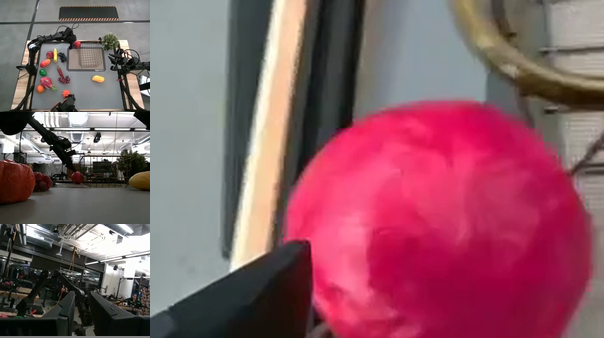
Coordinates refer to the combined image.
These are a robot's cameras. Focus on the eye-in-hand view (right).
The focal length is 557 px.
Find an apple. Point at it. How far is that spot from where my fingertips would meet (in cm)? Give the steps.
Where the fingertips would meet: pixel (477, 263), depth ≈ 11.0 cm
Apple: pixel (438, 251), depth ≈ 11.5 cm
Ahead = object depth - fingertip depth = 11.5 - 11.0 = 0.5 cm
Right of the fingertips ≈ -0.7 cm
Down from the fingertips ≈ -0.2 cm
Distance = √(ahead² + right² + down²) = √(0.5² + (-0.7)² + (-0.2)²) = 0.9 cm
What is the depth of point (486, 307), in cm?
11.7
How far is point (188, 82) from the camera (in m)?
1.247
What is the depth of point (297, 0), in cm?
21.5
